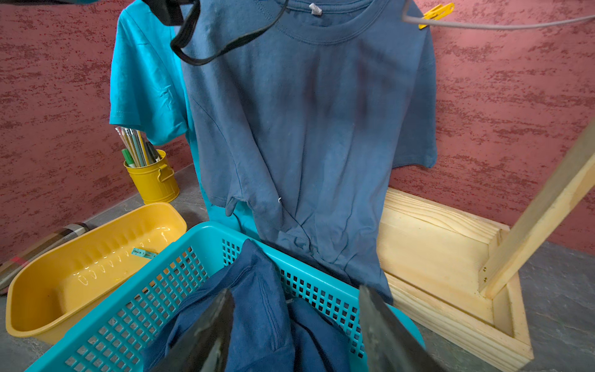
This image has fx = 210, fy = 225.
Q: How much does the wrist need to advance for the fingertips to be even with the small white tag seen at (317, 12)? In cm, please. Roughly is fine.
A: The gripper's remaining advance to be level with the small white tag seen at (317, 12) is 28 cm.
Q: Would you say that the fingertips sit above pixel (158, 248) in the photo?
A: No.
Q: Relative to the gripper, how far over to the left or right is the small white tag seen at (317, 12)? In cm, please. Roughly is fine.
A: Lining my fingers up with the small white tag seen at (317, 12) takes a sideways move of 3 cm to the right.
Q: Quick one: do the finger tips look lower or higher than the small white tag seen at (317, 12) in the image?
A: The finger tips are lower in the image.
